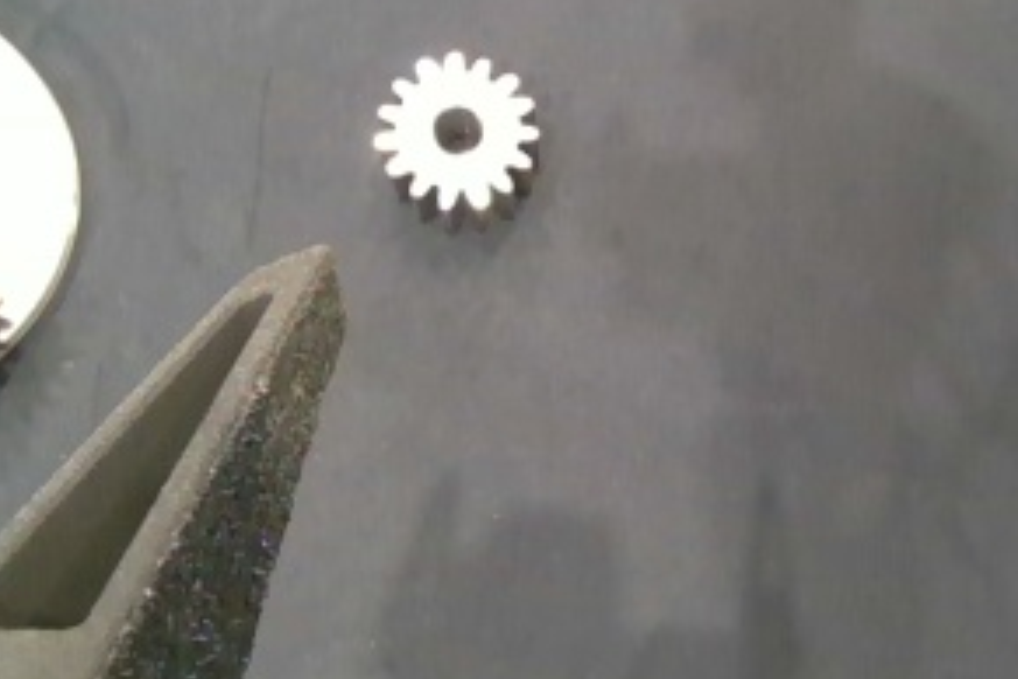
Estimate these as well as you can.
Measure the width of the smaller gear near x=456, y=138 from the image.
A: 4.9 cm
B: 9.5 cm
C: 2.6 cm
A
